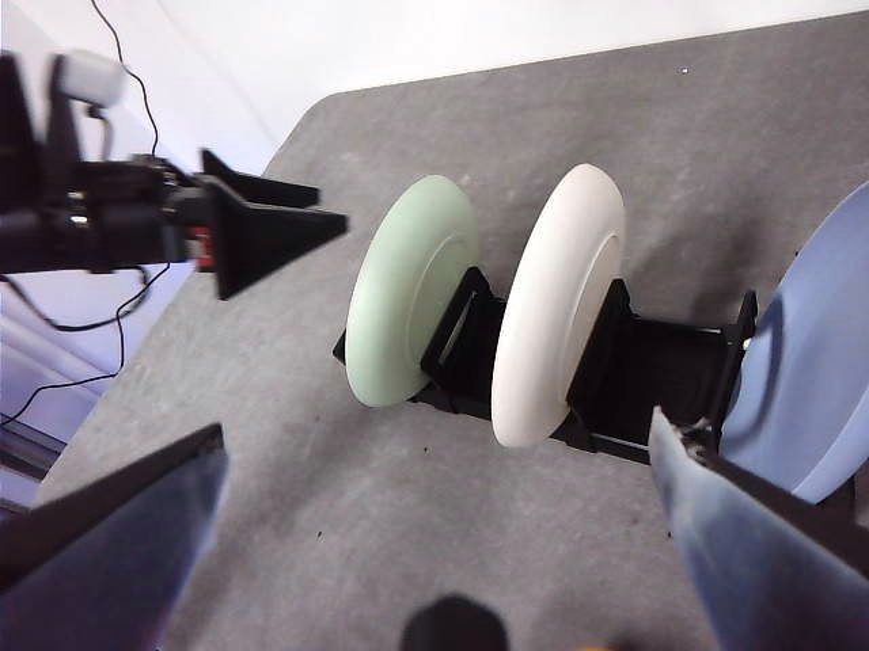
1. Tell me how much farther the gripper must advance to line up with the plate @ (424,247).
about 31.7 cm
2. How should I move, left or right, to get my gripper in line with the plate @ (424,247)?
left
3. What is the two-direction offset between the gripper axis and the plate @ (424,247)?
1.4 cm left, 3.6 cm down
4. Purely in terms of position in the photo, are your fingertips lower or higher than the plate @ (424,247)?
lower
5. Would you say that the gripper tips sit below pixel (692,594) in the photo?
no
